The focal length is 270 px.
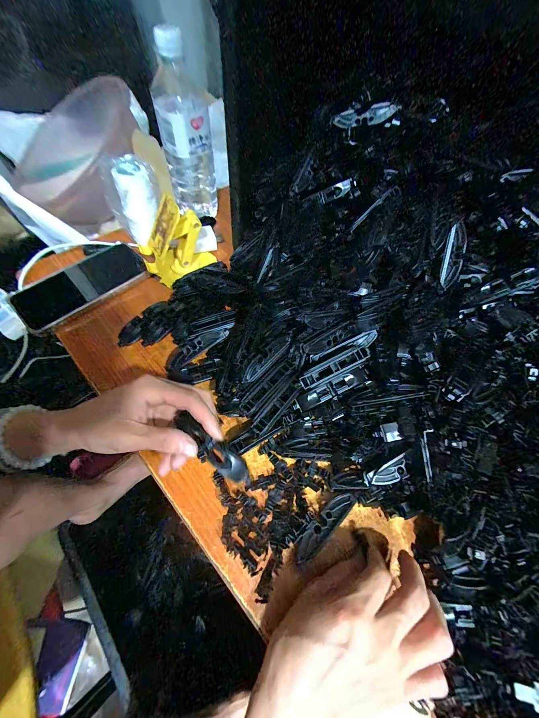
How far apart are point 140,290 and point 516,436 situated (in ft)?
1.47

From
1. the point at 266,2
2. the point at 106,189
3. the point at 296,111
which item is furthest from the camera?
the point at 106,189

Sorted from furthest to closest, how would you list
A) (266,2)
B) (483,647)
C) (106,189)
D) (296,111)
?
(106,189), (296,111), (483,647), (266,2)

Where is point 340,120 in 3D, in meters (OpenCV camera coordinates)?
(0.089, -0.300, 0.341)

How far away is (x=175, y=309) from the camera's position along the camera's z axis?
0.35 m

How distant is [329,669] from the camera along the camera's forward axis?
16.8 cm

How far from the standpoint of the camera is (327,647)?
17.0 centimetres

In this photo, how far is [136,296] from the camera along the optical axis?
38.4cm

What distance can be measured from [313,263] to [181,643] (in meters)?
0.75

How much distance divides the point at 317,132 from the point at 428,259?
0.21 meters

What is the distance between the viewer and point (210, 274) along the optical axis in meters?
0.36

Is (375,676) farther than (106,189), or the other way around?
(106,189)

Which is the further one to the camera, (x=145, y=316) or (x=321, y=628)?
(x=145, y=316)

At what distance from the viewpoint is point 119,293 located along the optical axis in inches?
14.82

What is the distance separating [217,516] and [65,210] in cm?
77.5

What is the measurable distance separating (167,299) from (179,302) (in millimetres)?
24

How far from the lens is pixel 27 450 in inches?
9.94

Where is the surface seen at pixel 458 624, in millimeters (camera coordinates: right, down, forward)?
(146, 206, 209)

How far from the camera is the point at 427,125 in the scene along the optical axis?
0.34 m

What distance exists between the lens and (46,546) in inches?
17.86

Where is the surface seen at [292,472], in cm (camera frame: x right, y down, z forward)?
(2.3, 11.4, 27.3)

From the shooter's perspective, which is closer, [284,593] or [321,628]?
[321,628]

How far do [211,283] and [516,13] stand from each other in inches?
17.05
